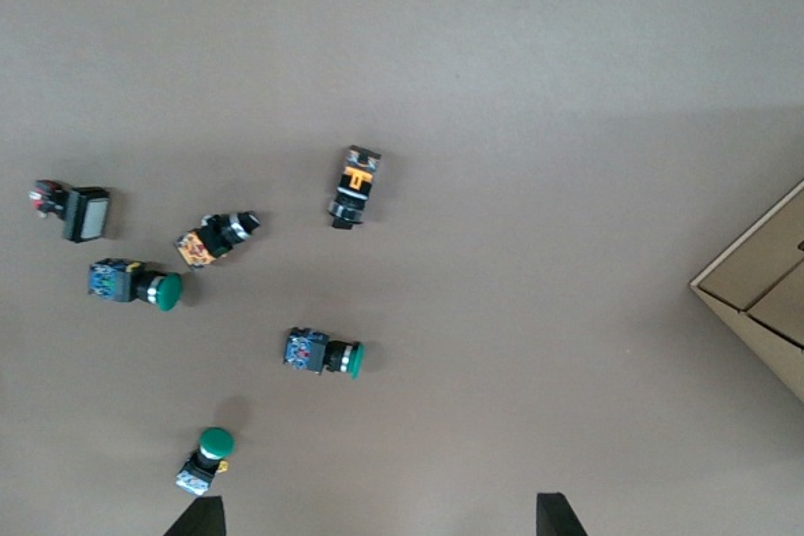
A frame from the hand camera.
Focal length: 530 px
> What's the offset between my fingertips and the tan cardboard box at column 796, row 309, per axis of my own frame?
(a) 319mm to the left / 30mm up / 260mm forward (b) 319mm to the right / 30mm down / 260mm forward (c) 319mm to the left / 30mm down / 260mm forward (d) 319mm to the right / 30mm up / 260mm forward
d
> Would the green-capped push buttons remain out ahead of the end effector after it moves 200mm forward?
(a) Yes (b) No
a
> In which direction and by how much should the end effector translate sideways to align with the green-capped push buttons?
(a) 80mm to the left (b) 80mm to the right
a
